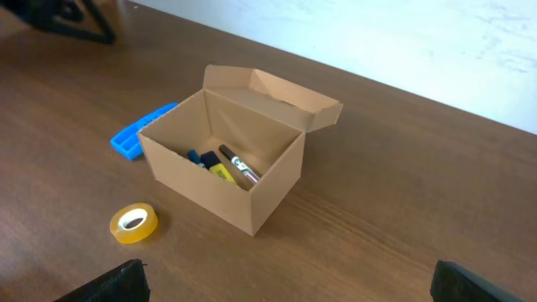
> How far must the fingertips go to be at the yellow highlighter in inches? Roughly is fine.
About 17 in.
